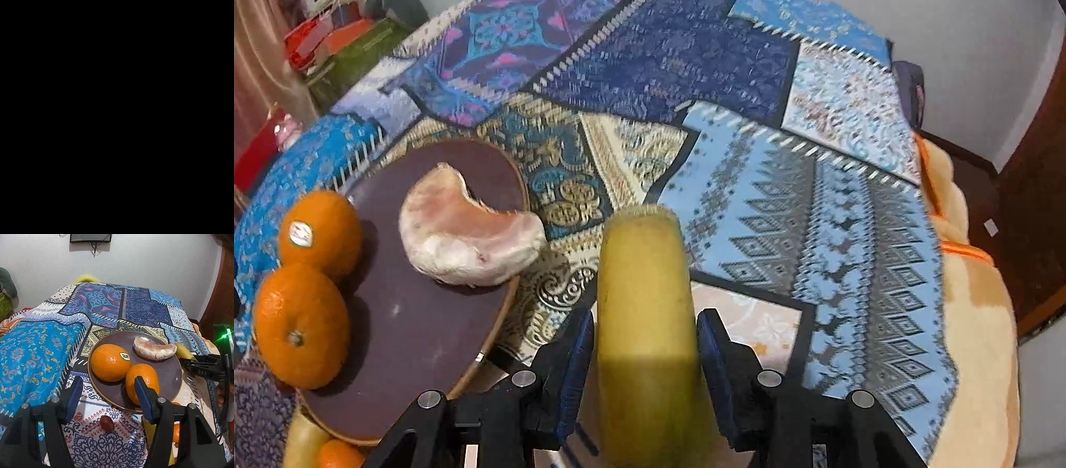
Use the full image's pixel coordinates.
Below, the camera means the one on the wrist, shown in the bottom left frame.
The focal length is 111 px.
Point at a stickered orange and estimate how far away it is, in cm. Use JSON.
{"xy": [110, 363], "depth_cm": 15.9}
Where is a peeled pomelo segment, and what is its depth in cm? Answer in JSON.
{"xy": [155, 349], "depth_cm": 22.4}
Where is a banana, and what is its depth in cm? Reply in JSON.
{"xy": [183, 352], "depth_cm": 23.5}
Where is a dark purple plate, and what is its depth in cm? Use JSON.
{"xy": [172, 376], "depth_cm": 19.7}
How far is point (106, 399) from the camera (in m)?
0.157
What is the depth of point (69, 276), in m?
0.938
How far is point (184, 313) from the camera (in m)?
0.420
